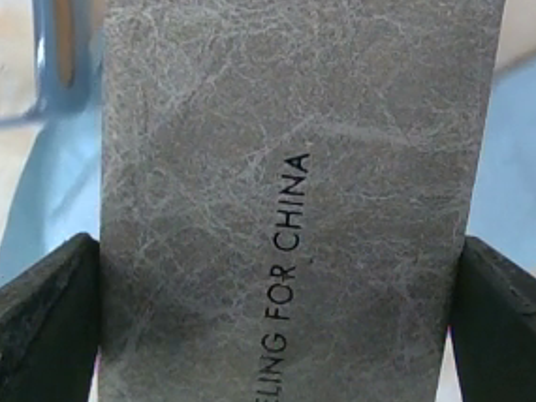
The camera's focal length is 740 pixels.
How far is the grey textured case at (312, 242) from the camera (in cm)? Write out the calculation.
Real size ~ 6.3 cm
Endpoints: (103, 222), (457, 256)
Size in the image = sqrt((457 - 103)**2 + (256 - 222)**2) = 356 px
Distance = focal length * real size / size in the image = 740 * 6.3 / 356 = 13.1 cm
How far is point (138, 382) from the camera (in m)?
0.136
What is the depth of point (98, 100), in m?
0.262
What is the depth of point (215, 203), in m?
0.129
